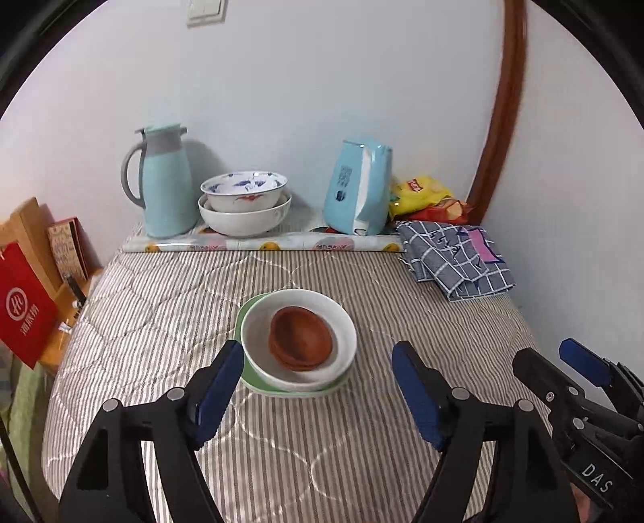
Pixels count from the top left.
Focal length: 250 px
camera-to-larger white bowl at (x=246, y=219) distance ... 16.5 inches
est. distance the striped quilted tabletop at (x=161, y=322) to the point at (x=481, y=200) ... 35.1 inches
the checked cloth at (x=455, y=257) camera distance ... 18.5 inches
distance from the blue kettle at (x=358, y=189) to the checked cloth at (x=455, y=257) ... 9.9 inches
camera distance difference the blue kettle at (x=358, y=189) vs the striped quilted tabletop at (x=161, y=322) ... 5.4 inches
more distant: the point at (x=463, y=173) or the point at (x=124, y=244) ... the point at (x=463, y=173)
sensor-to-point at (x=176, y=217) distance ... 17.9 inches
